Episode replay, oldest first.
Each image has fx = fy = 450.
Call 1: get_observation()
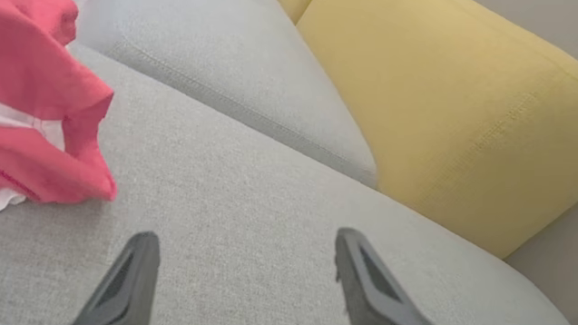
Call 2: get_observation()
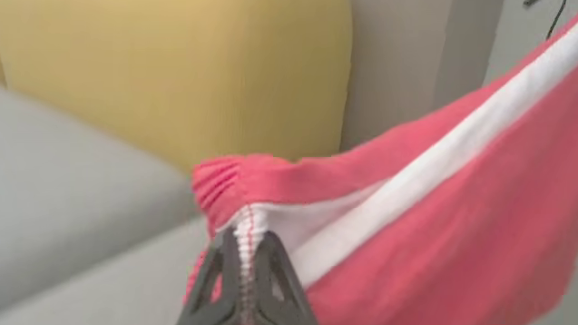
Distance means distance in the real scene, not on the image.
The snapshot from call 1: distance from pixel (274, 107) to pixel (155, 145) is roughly 0.386 m
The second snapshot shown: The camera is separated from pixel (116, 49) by 0.848 m.
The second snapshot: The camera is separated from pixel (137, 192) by 0.655 m.
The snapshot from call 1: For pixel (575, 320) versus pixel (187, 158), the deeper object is pixel (575, 320).
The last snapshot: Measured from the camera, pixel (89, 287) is 0.408 m away.
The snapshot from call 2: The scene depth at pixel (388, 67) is 0.830 m.
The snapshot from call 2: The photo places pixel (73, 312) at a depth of 0.376 m.
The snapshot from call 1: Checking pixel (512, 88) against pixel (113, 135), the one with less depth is pixel (113, 135).
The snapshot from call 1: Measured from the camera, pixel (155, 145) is 0.358 m away.
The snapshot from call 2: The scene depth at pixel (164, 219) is 0.664 m.
